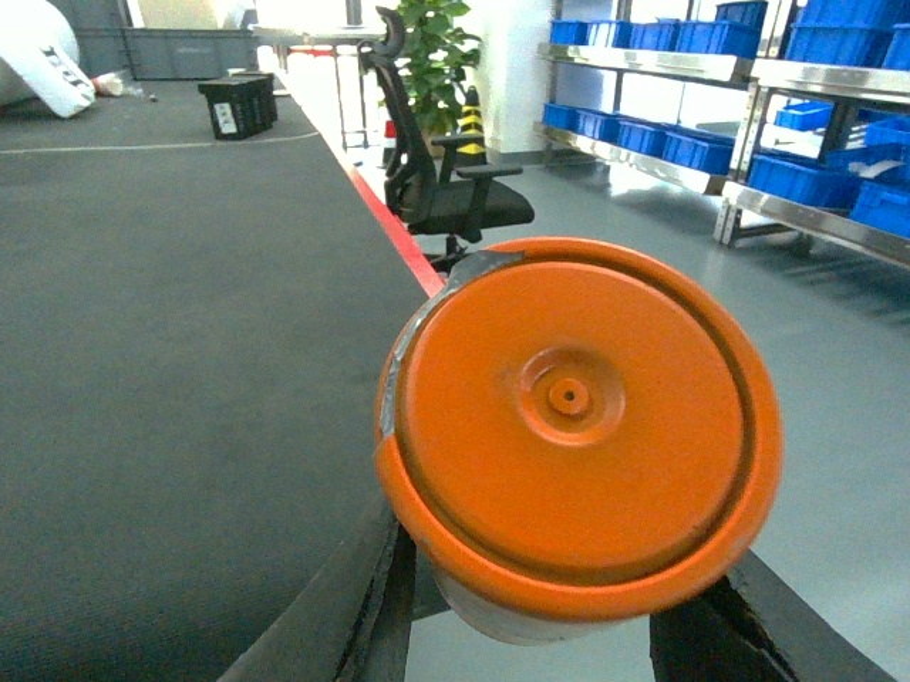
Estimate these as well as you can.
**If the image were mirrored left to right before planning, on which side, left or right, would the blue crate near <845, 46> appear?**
left

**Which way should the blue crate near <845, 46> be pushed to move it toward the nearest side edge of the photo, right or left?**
right

